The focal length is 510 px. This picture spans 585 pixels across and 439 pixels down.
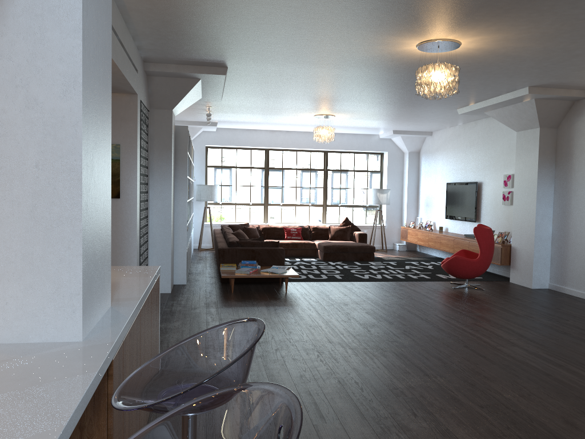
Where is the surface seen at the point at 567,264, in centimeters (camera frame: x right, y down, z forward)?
(418, 68, 772)

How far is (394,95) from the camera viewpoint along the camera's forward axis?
25.9ft

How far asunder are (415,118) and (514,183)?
2557mm

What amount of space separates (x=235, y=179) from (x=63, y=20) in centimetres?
1112

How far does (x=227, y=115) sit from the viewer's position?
10.4 meters

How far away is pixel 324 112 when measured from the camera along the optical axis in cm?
978

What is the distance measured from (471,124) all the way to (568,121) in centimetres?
289

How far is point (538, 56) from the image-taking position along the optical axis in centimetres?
554

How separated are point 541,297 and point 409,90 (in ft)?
11.8

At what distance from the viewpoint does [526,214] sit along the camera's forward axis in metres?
8.23

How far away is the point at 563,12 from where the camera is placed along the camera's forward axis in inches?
166

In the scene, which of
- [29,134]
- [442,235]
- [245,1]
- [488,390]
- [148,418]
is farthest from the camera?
[442,235]

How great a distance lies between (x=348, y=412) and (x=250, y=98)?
6.15 metres

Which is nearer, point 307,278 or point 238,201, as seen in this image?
point 307,278

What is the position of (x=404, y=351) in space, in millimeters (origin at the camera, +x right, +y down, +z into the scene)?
(1032, 1222, 4679)

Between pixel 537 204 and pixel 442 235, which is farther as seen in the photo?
pixel 442 235

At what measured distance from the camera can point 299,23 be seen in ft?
15.2

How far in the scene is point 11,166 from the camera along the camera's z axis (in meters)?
1.87

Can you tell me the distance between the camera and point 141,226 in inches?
241

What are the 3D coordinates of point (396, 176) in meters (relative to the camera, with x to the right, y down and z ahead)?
(2.74, -1.14, 13.34)

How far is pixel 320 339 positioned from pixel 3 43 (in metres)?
3.89

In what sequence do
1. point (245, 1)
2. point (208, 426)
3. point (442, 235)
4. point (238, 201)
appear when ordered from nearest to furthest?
point (208, 426)
point (245, 1)
point (442, 235)
point (238, 201)

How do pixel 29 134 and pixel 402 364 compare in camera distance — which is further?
pixel 402 364
